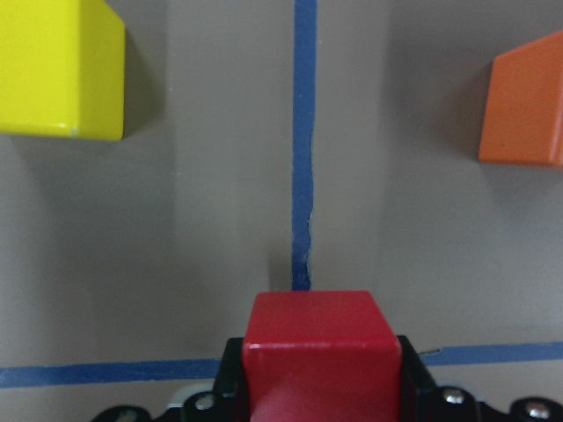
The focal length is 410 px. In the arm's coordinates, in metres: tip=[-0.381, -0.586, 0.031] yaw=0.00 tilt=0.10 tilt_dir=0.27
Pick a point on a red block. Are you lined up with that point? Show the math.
Red block: at (320, 344)
Going straight down, the gripper lands at: (315, 358)
Gap right in the picture ~ -0.002 m
Gap up in the picture ~ 0.018 m
Picture right, in the arm's axes = (cos(yaw), sin(yaw)) = (cos(0.00), sin(0.00)) = (1.000, 0.000)
Picture up, in the arm's axes = (-sin(yaw), cos(yaw)) = (0.000, 1.000)
Move = gap right * picture right + gap up * picture up = -0.002 * (1.000, 0.000) + 0.018 * (0.000, 1.000) = (-0.002, 0.018) m
Target = tip + move = (-0.381, -0.586) + (-0.002, 0.018) = (-0.383, -0.568) m
Distance to move = sqrt((-0.002)**2 + 0.018**2) = 0.018 m
Lined up (within 0.02 m)? 0.018 < 0.02, so yes
